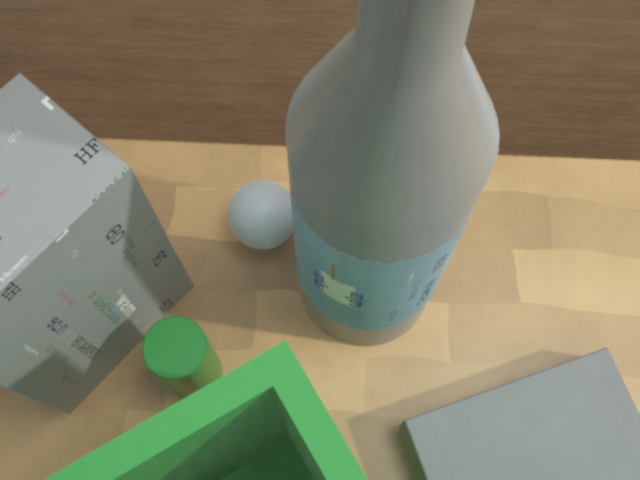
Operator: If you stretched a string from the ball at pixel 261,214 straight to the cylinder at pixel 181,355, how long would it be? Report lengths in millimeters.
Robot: 94
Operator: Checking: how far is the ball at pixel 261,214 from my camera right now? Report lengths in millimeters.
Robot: 422
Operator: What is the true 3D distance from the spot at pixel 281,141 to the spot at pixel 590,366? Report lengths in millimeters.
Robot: 573
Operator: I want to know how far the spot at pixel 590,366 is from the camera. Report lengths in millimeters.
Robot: 403
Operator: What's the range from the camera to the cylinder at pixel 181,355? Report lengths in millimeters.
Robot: 367
